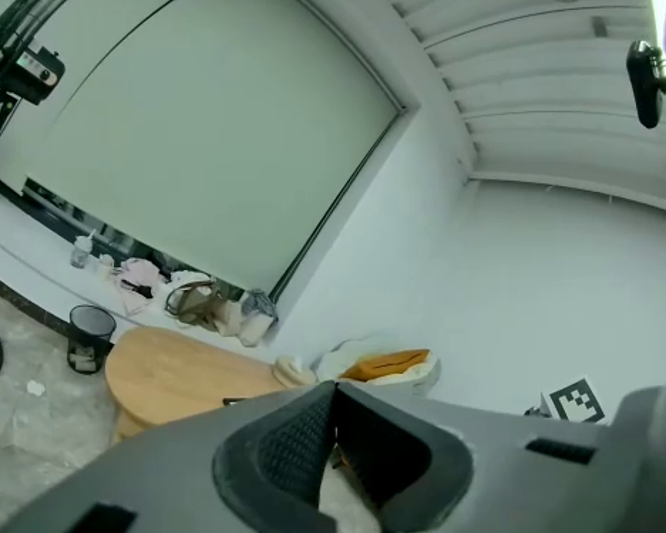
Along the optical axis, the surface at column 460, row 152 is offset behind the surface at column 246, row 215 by 0.53 meters.
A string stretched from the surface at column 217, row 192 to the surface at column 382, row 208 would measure 1.07 meters.
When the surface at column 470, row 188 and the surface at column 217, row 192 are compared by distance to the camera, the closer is the surface at column 217, row 192.
